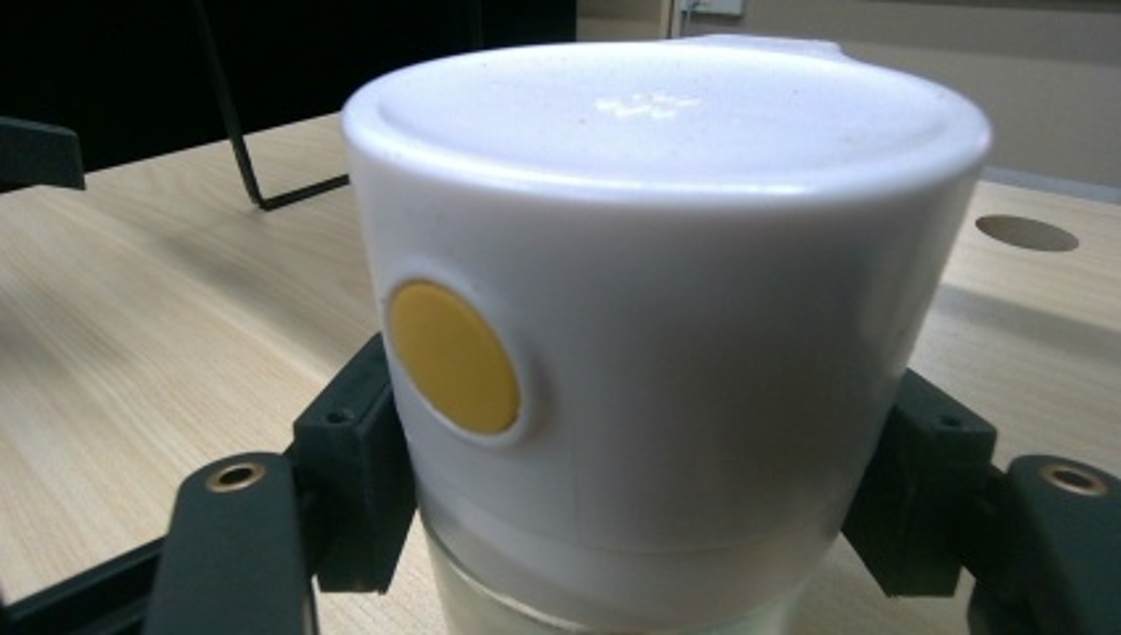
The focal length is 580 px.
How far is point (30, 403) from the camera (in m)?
0.205
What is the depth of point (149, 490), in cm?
17.5
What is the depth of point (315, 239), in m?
0.316
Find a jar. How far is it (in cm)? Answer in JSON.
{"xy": [662, 345], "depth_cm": 4.7}
